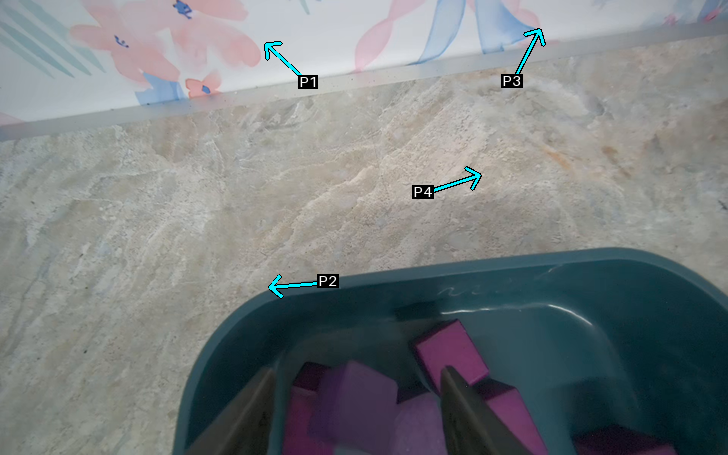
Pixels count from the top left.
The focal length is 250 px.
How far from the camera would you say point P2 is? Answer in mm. About 186 millimeters.
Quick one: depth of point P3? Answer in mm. Depth: 260 millimeters.
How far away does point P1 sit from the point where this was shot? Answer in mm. The depth is 238 millimeters.
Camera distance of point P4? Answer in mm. 205 millimeters.
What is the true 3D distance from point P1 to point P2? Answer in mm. Best guess: 209 millimeters.
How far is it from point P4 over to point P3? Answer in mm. Straight line: 182 millimeters.
